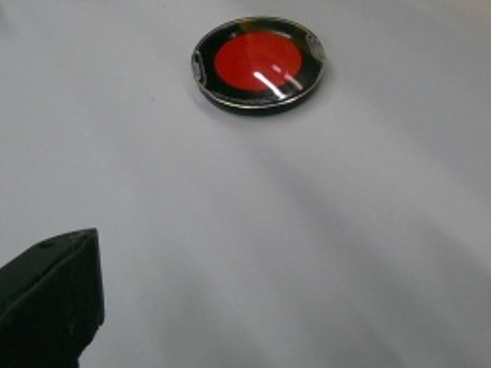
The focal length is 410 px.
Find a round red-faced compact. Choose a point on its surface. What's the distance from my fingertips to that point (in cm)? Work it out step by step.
Where the fingertips would meet: pixel (293, 234), depth ~ 11.2 cm
Round red-faced compact: pixel (256, 57), depth ~ 19.1 cm
Forward = object depth - fingertip depth = 19.1 - 11.2 = 7.9 cm
Right of the fingertips ~ -1.1 cm
Down from the fingertips ~ -7.7 cm
Distance = sqrt(forward**2 + right**2 + down**2) = sqrt(7.9**2 + (-1.1)**2 + (-7.7)**2) = 11.1 cm
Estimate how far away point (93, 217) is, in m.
0.157
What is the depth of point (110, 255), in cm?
14.8
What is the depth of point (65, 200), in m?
0.162
